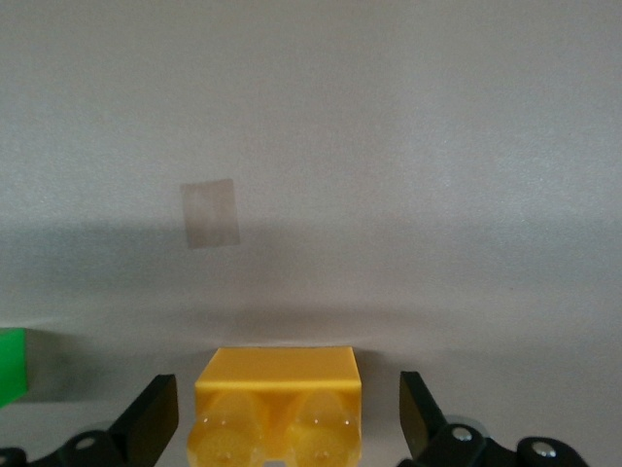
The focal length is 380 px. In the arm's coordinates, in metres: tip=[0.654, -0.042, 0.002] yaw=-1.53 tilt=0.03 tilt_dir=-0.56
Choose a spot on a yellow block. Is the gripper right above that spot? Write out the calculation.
Yellow block: at (280, 409)
Where the gripper would land: (290, 380)
Error right in the image ≈ -0.002 m
Error up in the image ≈ -0.001 m
Image right, in the arm's axes = (cos(yaw), sin(yaw)) = (cos(-1.53), sin(-1.53)) = (0.041, -0.999)
Image up, in the arm's axes = (-sin(yaw), cos(yaw)) = (0.999, 0.041)
Move = error right * image right + error up * image up = -0.002 * (0.041, -0.999) + (-0.001) * (0.999, 0.041) = (-0.001, 0.002) m
Goal = tip + move = (0.654, -0.042) + (-0.001, 0.002) = (0.653, -0.040) m
Length of the move = sqrt((-0.001)^2 + 0.002^2) = 0.002 m
Lined up (within 0.02 m)? 0.002 < 0.02, so yes
